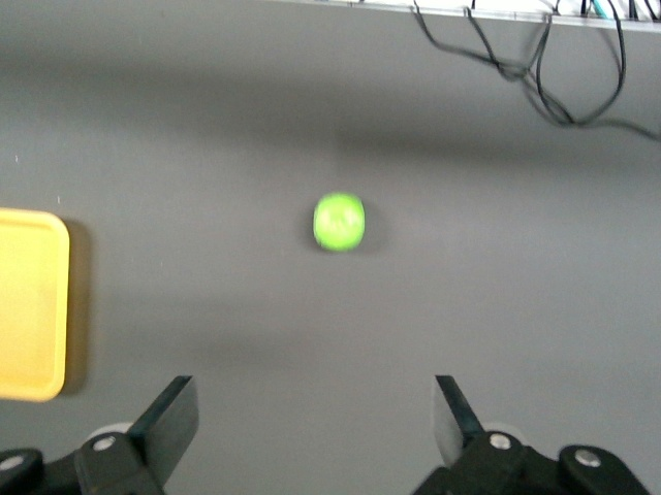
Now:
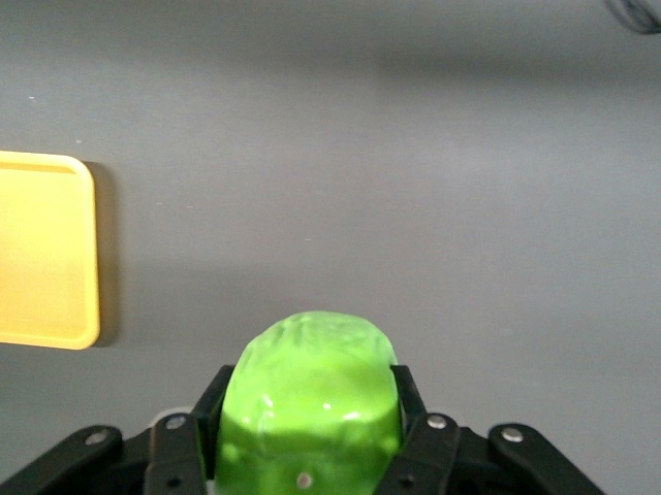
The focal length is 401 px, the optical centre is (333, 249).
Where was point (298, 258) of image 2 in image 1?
[263, 312]
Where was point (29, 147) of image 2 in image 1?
[9, 204]
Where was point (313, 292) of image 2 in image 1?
[276, 344]
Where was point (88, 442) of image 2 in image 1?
on the gripper
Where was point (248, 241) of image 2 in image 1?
[216, 296]
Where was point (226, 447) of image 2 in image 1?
moved
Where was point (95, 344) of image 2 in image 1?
[60, 396]
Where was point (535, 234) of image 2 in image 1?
[477, 293]
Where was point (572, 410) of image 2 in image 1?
hidden
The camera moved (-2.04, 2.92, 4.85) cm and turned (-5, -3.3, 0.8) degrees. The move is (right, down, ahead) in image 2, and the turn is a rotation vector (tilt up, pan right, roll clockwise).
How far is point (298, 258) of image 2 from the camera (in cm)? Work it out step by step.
In image 1: (263, 312)
Lens distortion: small
With the camera's turn undone = (263, 312) rotated by (5, 3.3, -0.8) degrees = (288, 277)
Disparity in y = 277 − 258 = 19 px
Pixels from centre = 277 − 249 = 28 px
Depth = (focal length × move down − pixels from centre × move ahead) ÷ disparity = (401 × 2.92 − 28 × 4.85) ÷ 19 = (1170.92 − 135.8) ÷ 19 = 1035.12 ÷ 19 = 54.5 cm
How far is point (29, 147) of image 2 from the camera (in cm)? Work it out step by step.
In image 1: (9, 204)
Lens distortion: small
With the camera's turn undone = (9, 204) rotated by (5, 3.3, -0.8) degrees = (41, 175)
Disparity in y = 175 − 147 = 28 px
Pixels from centre = 175 − 249 = -74 px
Depth = (focal length × move down − pixels from centre × move ahead) ÷ disparity = (401 × 2.92 − (-74) × 4.85) ÷ 28 = (1170.92 − (-358.9)) ÷ 28 = 1529.82 ÷ 28 = 54.6 cm
